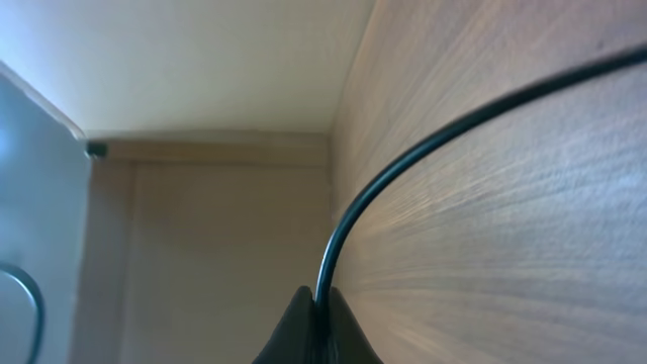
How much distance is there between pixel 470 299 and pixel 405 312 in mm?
158

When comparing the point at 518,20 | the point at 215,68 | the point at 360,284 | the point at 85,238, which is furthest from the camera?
the point at 85,238

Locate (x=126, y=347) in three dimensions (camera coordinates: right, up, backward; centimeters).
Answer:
(-52.9, -45.5, -88.8)

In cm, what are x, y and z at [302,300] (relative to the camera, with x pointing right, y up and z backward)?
(-0.4, -2.9, -8.0)

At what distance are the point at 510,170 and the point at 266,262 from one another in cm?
80.5

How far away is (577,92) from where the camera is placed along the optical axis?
0.181 m

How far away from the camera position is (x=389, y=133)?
483mm

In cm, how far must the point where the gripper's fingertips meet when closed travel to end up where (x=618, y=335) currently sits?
16.7

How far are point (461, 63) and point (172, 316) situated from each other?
3.116ft

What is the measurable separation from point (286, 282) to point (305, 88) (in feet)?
1.757

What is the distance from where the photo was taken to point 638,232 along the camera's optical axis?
5.96 inches

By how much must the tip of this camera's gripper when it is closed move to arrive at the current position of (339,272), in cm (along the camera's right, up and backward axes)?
(5.0, -20.7, -77.5)

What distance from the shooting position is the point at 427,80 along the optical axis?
1.195 feet

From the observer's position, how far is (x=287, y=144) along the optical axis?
1031mm

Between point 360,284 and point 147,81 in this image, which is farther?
point 147,81

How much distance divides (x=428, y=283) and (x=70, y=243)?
1.048 m

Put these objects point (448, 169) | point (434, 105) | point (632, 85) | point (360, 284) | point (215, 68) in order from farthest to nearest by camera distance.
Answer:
point (215, 68), point (360, 284), point (434, 105), point (448, 169), point (632, 85)

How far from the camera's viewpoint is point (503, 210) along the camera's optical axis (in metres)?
0.241

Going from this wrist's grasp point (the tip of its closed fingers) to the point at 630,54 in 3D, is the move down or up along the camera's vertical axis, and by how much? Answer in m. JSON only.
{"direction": "up", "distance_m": 0.095}

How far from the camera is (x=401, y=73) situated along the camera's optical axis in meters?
0.438

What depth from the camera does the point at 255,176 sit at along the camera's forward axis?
3.303ft

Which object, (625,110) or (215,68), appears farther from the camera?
(215,68)

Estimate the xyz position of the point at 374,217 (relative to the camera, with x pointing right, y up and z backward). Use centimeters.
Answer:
(9.2, -6.2, -55.8)

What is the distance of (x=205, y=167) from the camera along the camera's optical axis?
1.008 metres

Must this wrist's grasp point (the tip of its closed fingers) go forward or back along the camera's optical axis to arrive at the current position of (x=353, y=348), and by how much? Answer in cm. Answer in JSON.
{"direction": "back", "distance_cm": 3.5}

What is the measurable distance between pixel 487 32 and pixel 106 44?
0.694 meters

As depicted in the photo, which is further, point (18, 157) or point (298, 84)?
point (18, 157)
